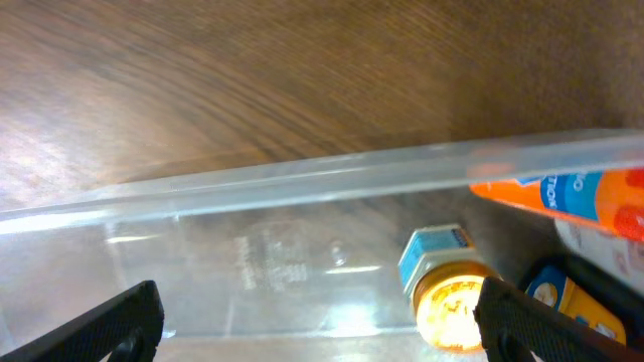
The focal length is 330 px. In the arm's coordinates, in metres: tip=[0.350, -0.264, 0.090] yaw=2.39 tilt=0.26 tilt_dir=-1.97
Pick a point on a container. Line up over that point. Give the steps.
Container: pixel (265, 244)
Spot straight below the gripper: (337, 204)
Gap right in the picture ≈ -0.043 m
Gap up in the picture ≈ -0.028 m
Picture right, in the arm's axes = (cos(yaw), sin(yaw)) = (cos(2.39), sin(2.39)) = (-0.731, 0.683)
Picture up, in the arm's axes = (-sin(yaw), cos(yaw)) = (-0.683, -0.731)
Move = gap right × picture right + gap up × picture up = -0.043 × (-0.731, 0.683) + (-0.028) × (-0.683, -0.731) = (0.051, -0.009) m
Goal = tip + move = (0.350, -0.264) + (0.051, -0.009) = (0.401, -0.273) m
Distance to move = √(0.051² + (-0.009)²) = 0.052 m
Lined up before the move (within 0.02 m)? 0.052 ≥ 0.02, so no
